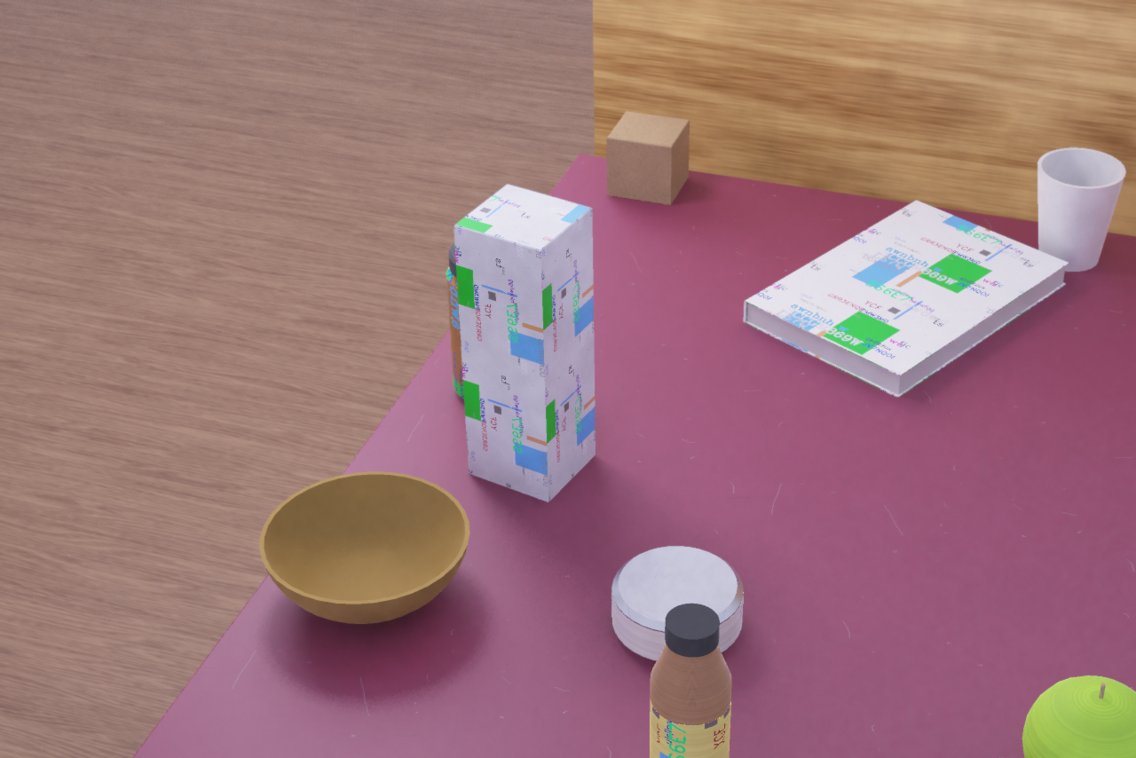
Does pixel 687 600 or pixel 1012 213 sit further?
pixel 1012 213

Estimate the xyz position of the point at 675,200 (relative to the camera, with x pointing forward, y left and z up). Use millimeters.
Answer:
(1741, -97, 161)

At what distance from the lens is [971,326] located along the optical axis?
152.0 cm

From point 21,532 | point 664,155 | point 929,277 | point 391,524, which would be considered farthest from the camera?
point 21,532

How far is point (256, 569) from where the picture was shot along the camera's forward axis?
7.913 ft

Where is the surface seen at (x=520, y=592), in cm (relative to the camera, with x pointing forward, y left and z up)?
(129.8, 3.2, -14.3)

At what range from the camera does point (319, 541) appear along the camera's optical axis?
1324 mm

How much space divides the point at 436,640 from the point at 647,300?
44.1cm

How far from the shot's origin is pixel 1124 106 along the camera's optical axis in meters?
1.693

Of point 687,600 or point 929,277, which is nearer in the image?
point 687,600

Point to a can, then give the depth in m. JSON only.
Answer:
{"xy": [669, 588], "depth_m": 1.245}

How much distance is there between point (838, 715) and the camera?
47.07 inches

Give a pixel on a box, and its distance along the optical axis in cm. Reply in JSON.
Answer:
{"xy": [527, 339], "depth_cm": 130.7}

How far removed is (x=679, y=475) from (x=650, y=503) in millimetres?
39

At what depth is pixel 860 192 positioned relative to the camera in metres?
1.826

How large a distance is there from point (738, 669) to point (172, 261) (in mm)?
1986

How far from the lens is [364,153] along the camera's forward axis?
3.329m

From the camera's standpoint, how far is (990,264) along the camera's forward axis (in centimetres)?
159.6

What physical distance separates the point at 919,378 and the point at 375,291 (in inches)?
61.90
